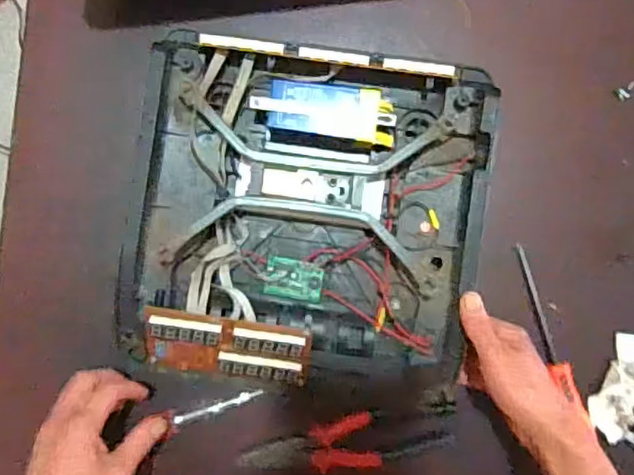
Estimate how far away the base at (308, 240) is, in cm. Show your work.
Edges: (349, 50), (296, 398)
Actual span ≈ 33.1 cm
Span in the image = √((349 - 296)² + (398 - 50)²) = 352 px
Focal length ≈ 600 px
Distance = focal length × actual span / span in the image = 600 × 33.1 / 352 = 56.4 cm
